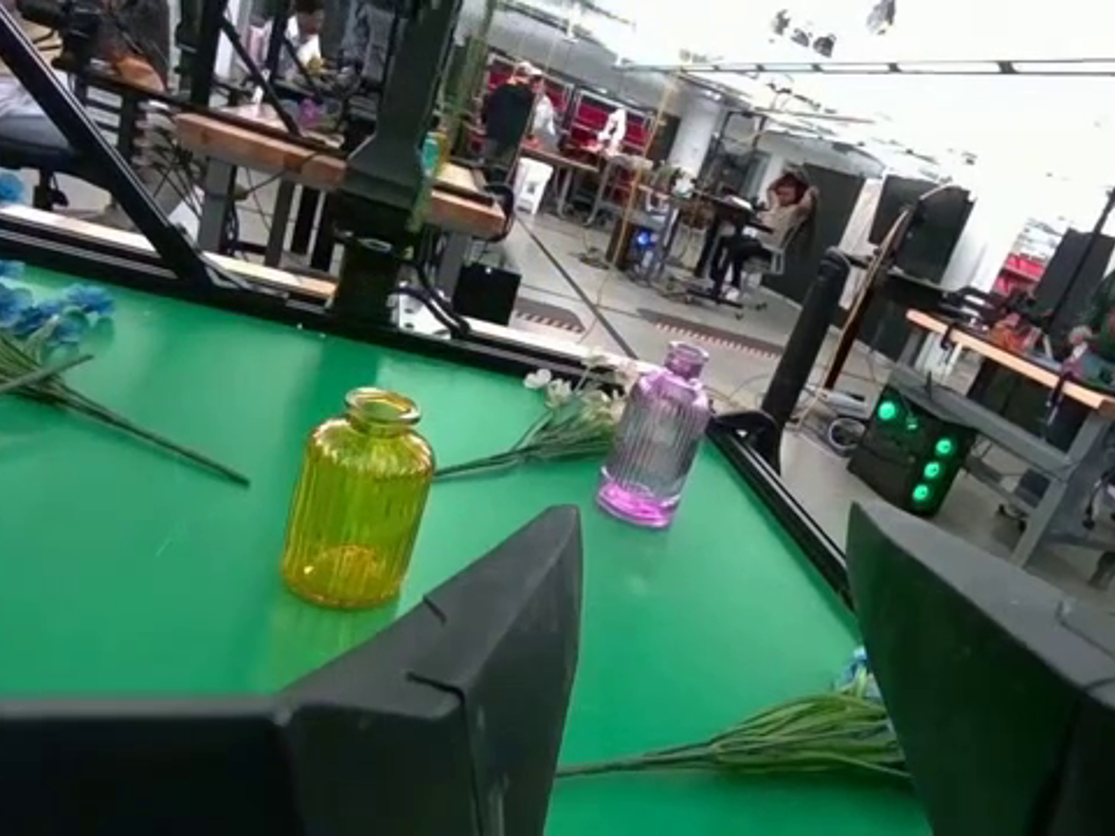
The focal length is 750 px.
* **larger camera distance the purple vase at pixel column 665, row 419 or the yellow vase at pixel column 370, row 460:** The purple vase
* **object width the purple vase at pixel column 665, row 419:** 5.8 cm
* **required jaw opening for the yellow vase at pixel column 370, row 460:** 5.7 cm
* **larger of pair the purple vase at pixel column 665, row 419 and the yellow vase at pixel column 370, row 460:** The purple vase
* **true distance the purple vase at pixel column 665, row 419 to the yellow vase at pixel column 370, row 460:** 23.2 cm
